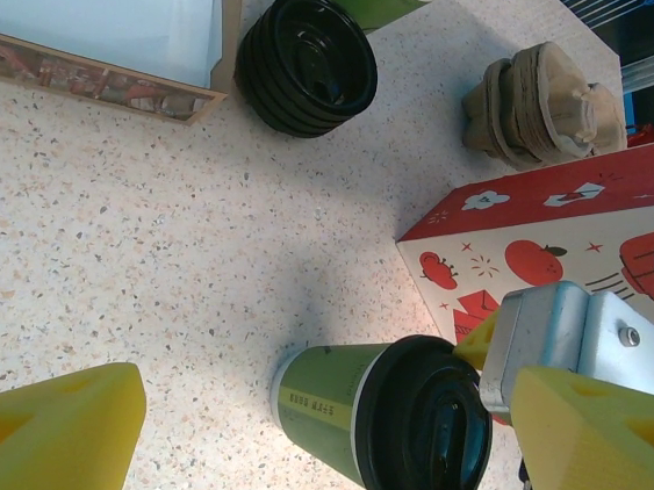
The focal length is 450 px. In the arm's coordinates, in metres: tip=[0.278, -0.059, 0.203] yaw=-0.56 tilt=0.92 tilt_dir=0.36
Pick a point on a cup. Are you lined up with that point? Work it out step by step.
Cup: at (327, 402)
Spot straight below the gripper: (105, 343)
Offset right in the picture: about 0.096 m
Offset up in the picture: about -0.029 m
Picture right, in the arm's axes = (cos(yaw), sin(yaw)) = (cos(-0.56), sin(-0.56)) = (0.847, -0.531)
Picture up, in the arm's axes = (-sin(yaw), cos(yaw)) = (0.531, 0.847)
Move = offset right * picture right + offset up * picture up = 0.096 * (0.847, -0.531) + (-0.029) * (0.531, 0.847) = (0.066, -0.076) m
New position = tip + move = (0.278, -0.059) + (0.066, -0.076) = (0.344, -0.135) m
Length of the move = sqrt(0.066^2 + (-0.076)^2) = 0.101 m
Lined up (within 0.02 m)? 0.101 >= 0.02, so no
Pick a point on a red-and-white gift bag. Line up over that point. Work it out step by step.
Red-and-white gift bag: at (576, 216)
Spot straight below the gripper: (105, 343)
Offset right in the picture: about 0.231 m
Offset up in the picture: about 0.076 m
Picture right, in the arm's axes = (cos(yaw), sin(yaw)) = (cos(-0.56), sin(-0.56)) = (0.847, -0.531)
Picture up, in the arm's axes = (-sin(yaw), cos(yaw)) = (0.531, 0.847)
Move = offset right * picture right + offset up * picture up = 0.231 * (0.847, -0.531) + 0.076 * (0.531, 0.847) = (0.236, -0.058) m
New position = tip + move = (0.278, -0.059) + (0.236, -0.058) = (0.514, -0.117) m
Length of the move = sqrt(0.236^2 + (-0.058)^2) = 0.243 m
Lined up before moving (within 0.02 m)? 0.243 >= 0.02, so no
